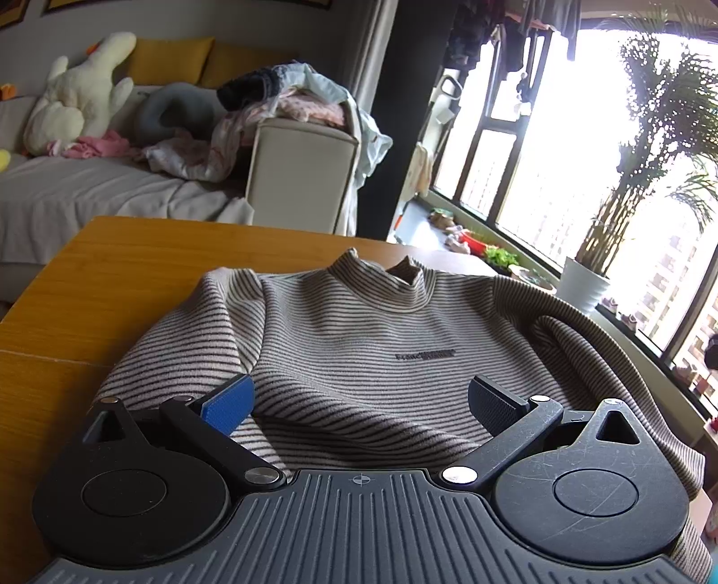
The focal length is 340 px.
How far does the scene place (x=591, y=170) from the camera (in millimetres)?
1859

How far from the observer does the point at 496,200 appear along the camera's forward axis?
2.841m

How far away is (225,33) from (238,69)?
242mm

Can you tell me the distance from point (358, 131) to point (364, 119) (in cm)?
13.6

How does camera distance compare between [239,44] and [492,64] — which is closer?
[239,44]

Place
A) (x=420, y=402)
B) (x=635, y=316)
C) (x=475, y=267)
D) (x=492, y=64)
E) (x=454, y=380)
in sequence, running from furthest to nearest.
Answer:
(x=492, y=64), (x=635, y=316), (x=475, y=267), (x=454, y=380), (x=420, y=402)

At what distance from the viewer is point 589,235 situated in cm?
155.0

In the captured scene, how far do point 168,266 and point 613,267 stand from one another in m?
2.242

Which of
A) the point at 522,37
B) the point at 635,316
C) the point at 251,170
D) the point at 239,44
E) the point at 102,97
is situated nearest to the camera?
the point at 251,170

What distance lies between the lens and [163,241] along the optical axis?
0.316 metres

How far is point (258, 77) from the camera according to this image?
0.632m

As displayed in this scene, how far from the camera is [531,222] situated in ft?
8.170

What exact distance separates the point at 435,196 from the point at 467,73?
1.519 metres

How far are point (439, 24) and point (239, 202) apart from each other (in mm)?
1114

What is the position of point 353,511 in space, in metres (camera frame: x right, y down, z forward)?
(-0.001, 0.038, 0.051)

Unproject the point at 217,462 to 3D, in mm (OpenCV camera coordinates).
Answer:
(-32, 38, 65)

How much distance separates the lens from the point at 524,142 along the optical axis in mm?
2463

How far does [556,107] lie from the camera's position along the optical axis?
2.073m

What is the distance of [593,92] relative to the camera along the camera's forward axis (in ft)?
5.444

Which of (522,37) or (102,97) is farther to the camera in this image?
(522,37)

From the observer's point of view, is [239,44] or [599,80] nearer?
[239,44]

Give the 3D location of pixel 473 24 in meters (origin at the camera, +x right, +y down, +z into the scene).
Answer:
(0.761, -1.813, 1.583)

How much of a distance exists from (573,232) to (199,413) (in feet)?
8.561
